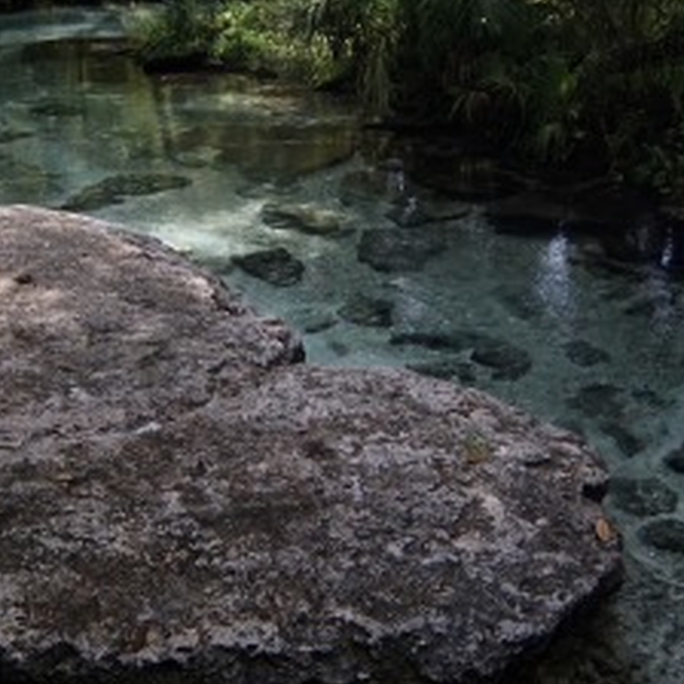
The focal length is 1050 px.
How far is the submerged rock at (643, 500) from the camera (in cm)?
361.3
